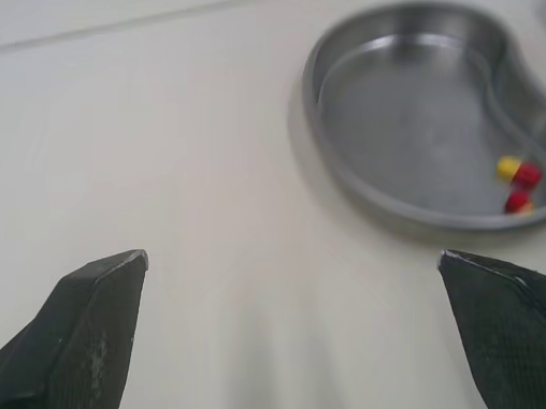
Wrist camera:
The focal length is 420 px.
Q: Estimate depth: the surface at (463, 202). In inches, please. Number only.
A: 8.1
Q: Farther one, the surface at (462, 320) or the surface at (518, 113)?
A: surface at (518, 113)
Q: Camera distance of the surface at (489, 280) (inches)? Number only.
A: 3.2
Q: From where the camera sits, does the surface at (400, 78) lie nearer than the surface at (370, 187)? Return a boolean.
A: False
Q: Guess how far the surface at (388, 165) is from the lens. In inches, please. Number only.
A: 8.7
